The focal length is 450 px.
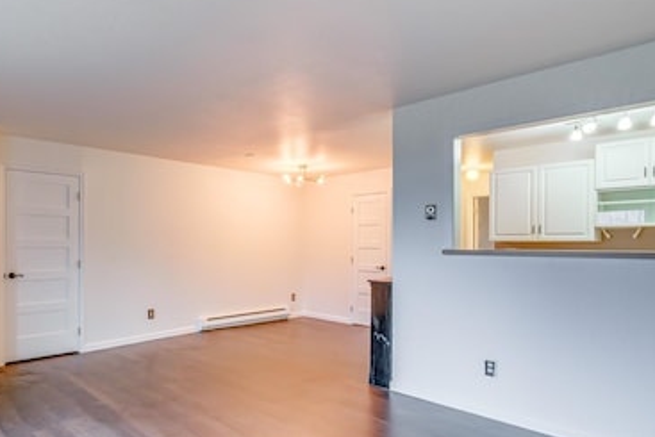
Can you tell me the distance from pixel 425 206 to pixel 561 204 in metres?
2.04

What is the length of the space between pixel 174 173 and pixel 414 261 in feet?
11.6

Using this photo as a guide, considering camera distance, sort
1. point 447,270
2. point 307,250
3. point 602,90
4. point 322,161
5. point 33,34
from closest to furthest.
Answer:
1. point 33,34
2. point 602,90
3. point 447,270
4. point 322,161
5. point 307,250

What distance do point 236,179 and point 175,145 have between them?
1.88 m

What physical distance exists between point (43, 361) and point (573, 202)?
18.9 ft

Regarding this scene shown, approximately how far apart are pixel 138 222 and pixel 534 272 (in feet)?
14.3

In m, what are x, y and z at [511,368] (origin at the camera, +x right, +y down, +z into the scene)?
(1.27, 1.08, 3.44)

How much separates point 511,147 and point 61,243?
5209mm

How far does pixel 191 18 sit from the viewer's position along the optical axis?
7.23ft

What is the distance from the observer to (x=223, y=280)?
6.57 m

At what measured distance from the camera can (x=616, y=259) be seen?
3096 mm

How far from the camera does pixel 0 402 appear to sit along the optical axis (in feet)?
10.5

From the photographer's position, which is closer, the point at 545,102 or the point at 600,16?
the point at 600,16

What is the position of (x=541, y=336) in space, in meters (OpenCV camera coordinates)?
(1.42, 0.82, 3.32)

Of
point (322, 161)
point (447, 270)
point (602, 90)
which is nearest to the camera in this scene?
point (602, 90)

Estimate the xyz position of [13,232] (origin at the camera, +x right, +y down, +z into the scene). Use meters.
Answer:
(-3.28, 0.15, 4.28)

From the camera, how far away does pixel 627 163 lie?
4779mm

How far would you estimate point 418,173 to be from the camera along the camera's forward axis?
3.91 metres

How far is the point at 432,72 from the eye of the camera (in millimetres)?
3190

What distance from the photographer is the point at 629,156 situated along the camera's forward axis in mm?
4776

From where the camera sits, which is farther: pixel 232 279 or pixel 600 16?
pixel 232 279

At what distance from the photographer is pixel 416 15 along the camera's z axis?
2.36 metres

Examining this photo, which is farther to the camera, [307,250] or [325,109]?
[307,250]
